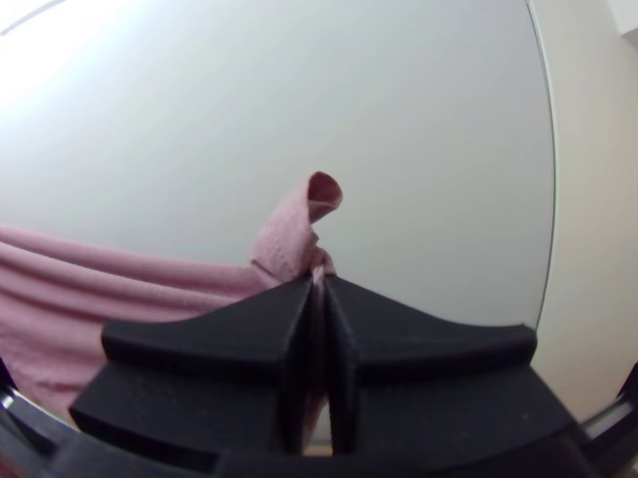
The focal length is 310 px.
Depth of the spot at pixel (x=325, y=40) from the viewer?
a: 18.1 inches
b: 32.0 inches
a
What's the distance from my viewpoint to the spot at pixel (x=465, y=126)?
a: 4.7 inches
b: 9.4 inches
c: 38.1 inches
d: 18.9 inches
d
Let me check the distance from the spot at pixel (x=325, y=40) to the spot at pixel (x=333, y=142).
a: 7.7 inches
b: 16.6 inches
a
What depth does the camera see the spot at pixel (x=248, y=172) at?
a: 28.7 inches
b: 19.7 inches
b
